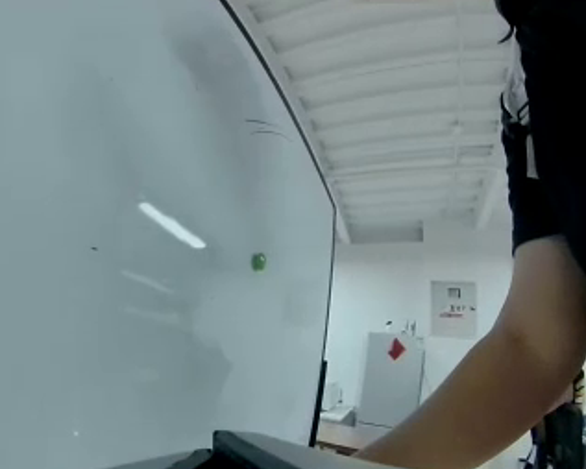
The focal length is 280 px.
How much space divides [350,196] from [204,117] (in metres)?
2.837

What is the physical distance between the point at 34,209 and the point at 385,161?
271.6cm

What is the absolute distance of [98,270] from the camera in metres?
0.196

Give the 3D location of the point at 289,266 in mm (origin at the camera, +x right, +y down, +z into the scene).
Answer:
(-7, 71, 630)

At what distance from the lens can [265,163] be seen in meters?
0.550

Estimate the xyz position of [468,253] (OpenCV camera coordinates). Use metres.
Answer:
(1.911, 0.138, 2.984)

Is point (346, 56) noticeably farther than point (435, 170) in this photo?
No

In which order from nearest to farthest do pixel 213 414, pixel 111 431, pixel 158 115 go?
pixel 111 431
pixel 158 115
pixel 213 414

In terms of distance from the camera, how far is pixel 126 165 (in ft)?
0.789

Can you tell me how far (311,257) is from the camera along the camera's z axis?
79.8cm

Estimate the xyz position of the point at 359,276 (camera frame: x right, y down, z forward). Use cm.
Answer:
(75.7, 45.1, 321.2)

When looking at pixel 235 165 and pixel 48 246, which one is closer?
pixel 48 246

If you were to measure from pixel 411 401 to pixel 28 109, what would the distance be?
2.982m

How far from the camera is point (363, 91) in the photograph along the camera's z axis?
199.9 centimetres

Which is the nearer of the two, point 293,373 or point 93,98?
point 93,98

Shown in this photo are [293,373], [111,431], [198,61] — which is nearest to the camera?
[111,431]

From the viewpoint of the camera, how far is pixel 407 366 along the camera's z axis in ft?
7.941

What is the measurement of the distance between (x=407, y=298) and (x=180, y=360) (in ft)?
9.974

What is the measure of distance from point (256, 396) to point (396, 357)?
7.941ft

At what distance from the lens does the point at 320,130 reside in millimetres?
2348

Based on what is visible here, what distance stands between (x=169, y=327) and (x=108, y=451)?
0.470 feet

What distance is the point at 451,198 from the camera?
2.928m

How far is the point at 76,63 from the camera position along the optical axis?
0.194 meters
